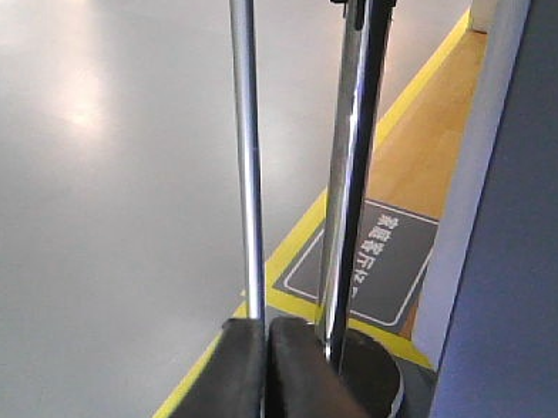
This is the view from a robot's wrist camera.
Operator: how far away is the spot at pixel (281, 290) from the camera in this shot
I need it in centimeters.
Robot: 158 centimeters
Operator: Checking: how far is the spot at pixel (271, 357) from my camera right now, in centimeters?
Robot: 10 centimeters
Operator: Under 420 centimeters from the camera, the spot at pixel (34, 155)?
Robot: yes
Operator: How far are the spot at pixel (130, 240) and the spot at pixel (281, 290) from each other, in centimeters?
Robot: 41 centimeters
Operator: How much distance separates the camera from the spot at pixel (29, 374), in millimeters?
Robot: 1394 millimeters
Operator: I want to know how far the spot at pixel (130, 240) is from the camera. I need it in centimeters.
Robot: 173 centimeters
